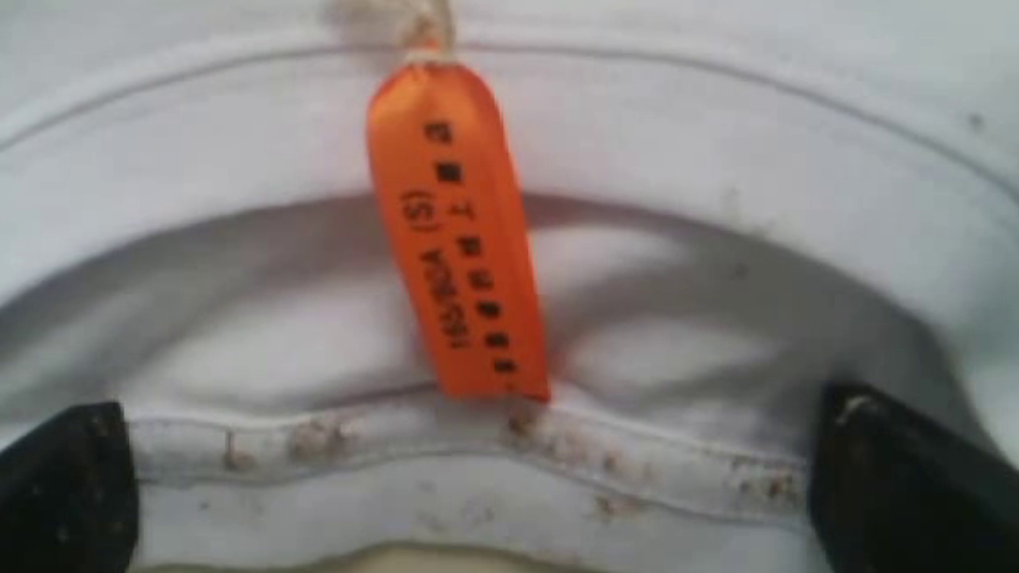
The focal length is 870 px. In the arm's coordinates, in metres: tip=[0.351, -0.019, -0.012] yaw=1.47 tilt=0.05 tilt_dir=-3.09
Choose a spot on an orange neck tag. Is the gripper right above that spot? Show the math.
Orange neck tag: at (443, 178)
Spot straight below the gripper: (475, 444)
Gap right in the picture ≈ -0.004 m
Gap up in the picture ≈ 0.042 m
Picture right, in the arm's axes = (cos(yaw), sin(yaw)) = (cos(1.47), sin(1.47)) = (0.101, 0.995)
Picture up, in the arm's axes = (-sin(yaw), cos(yaw)) = (-0.995, 0.101)
Move = gap right × picture right + gap up × picture up = -0.004 × (0.101, 0.995) + 0.042 × (-0.995, 0.101) = (-0.042, 0.000) m
Goal = tip + move = (0.351, -0.019) + (-0.042, 0.000) = (0.309, -0.019) m
Length of the move = √((-0.042)² + 0.000²) = 0.042 m
Lined up (within 0.02 m)? 0.042 ≥ 0.02, so no
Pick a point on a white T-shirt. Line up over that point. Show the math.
White T-shirt: at (752, 52)
Spot straight below the gripper: (475, 444)
Gap right in the picture ≈ 0.031 m
Gap up in the picture ≈ 0.055 m
Picture right, in the arm's axes = (cos(yaw), sin(yaw)) = (cos(1.47), sin(1.47)) = (0.101, 0.995)
Picture up, in the arm's axes = (-sin(yaw), cos(yaw)) = (-0.995, 0.101)
Move = gap right × picture right + gap up × picture up = 0.031 × (0.101, 0.995) + 0.055 × (-0.995, 0.101) = (-0.052, 0.036) m
Goal = tip + move = (0.351, -0.019) + (-0.052, 0.036) = (0.299, 0.017) m
Length of the move = √((-0.052)² + 0.036²) = 0.063 m
Lined up to begin with (within 0.02 m)? 0.063 ≥ 0.02, so no
